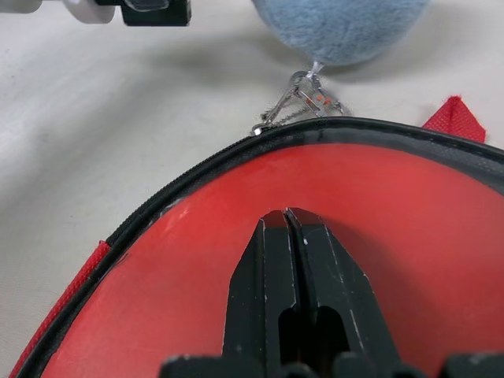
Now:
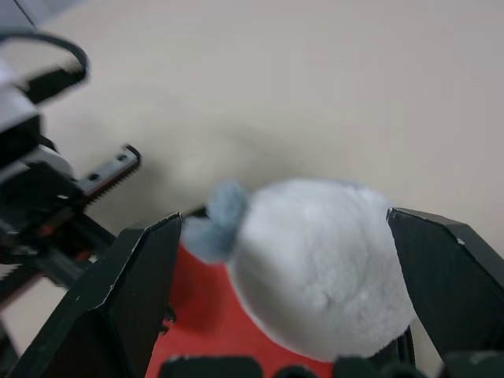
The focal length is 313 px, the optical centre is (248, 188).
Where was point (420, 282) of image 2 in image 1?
on the gripper
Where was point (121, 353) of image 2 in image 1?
on the gripper
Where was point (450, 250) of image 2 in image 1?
on the gripper
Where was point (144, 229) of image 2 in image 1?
on the gripper
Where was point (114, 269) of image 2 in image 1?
on the gripper
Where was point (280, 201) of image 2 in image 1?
out of view
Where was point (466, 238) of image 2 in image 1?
on the gripper
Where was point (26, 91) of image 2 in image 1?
out of view
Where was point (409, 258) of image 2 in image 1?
on the gripper
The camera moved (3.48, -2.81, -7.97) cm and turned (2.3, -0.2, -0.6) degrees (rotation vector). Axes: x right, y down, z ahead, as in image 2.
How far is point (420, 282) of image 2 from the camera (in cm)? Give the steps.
Match in image 1: it moves with the camera, so can't triangulate
Estimated depth ≈ 8.5 cm
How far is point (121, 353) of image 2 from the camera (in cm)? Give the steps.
Match in image 1: it moves with the camera, so can't triangulate
Estimated depth ≈ 6.2 cm
